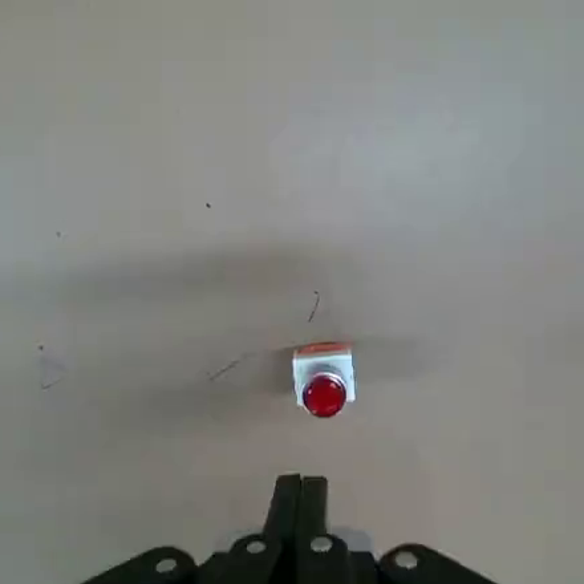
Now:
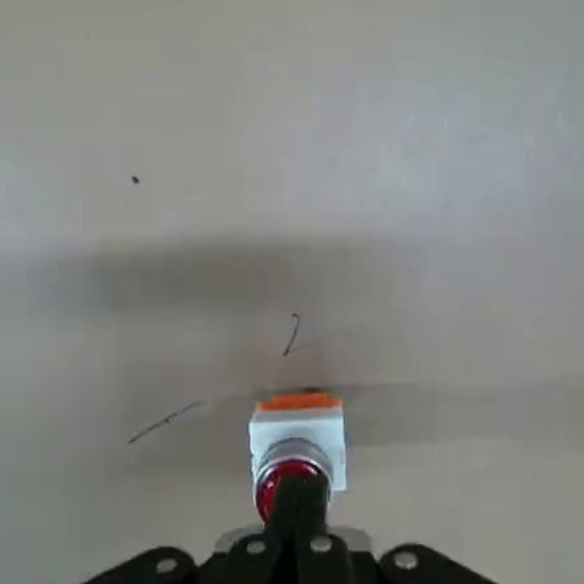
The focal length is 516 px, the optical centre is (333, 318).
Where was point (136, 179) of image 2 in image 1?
[209, 203]
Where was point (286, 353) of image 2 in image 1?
[310, 318]
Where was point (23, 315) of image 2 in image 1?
[132, 296]
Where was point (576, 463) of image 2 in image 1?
[511, 390]
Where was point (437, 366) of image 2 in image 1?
[413, 324]
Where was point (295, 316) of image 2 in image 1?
[316, 293]
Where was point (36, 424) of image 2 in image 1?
[140, 370]
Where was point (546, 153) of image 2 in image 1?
[481, 179]
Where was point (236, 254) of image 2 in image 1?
[276, 251]
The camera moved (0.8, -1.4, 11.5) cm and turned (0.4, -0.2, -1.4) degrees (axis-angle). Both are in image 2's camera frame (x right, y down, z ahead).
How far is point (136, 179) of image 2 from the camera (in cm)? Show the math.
Match in image 1: (209, 203)
Lens distortion: small
Corrected for the turn = (209, 203) rotated by (-0.4, 0.2, 1.4) degrees = (214, 204)
Shift in x = 214 - 136 = 78 px
Pixels from centre = 214 - 333 = -119 px
Depth = (focal length * move right - pixels from centre * move ahead) / shift = (516 * 0.8 - (-119) * 11.5) / 78 = (412.8 - (-1368.5)) / 78 = 1781.3 / 78 = 22.8 cm
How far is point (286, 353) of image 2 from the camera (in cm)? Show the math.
Match in image 1: (310, 318)
Lens distortion: small
Corrected for the turn = (310, 318) rotated by (-0.4, 0.2, 1.4) degrees = (312, 321)
Shift in y = 321 - 353 = -32 px
Pixels from centre = 321 - 318 = 3 px
Depth = (focal length * move down - pixels from centre * move ahead) / shift = (516 * (-1.4) - 3 * 11.5) / (-32) = (-722.4 - 34.5) / (-32) = -756.9 / (-32) = 23.7 cm
